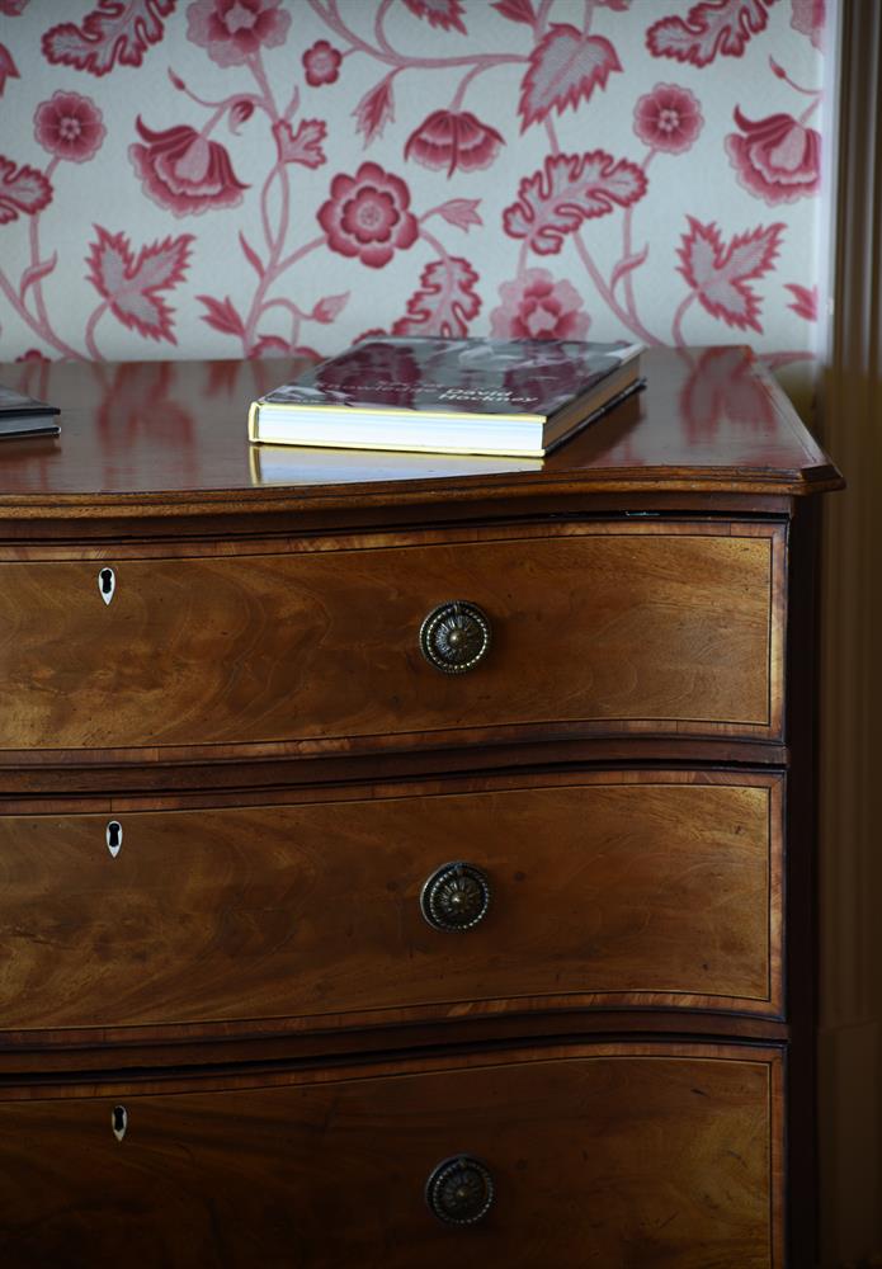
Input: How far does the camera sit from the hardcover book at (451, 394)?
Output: approx. 6.0ft
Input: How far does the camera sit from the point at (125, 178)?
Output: approx. 7.3ft
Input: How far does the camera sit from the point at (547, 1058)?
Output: approx. 6.1ft
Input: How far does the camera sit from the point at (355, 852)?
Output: approx. 5.9ft
